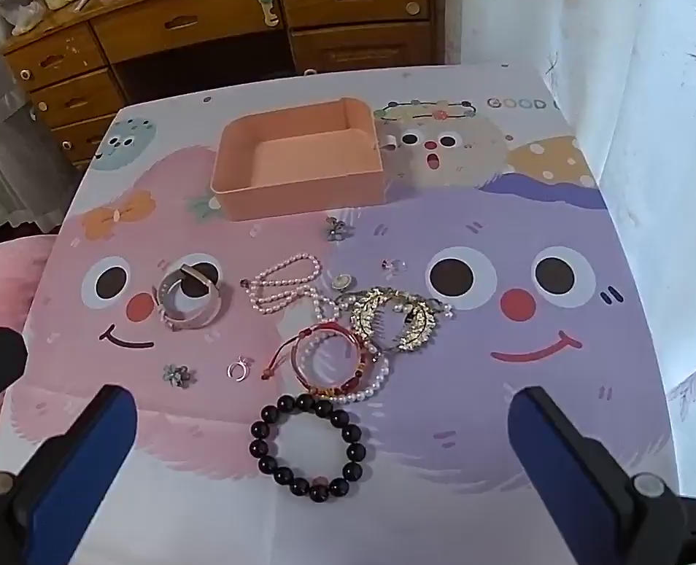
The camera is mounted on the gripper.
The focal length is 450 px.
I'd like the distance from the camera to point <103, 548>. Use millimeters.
298 mm
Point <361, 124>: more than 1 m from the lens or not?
no
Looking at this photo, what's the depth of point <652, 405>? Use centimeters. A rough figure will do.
31 cm
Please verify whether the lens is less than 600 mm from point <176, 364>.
yes
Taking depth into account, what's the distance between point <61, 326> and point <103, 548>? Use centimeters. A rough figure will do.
25 cm
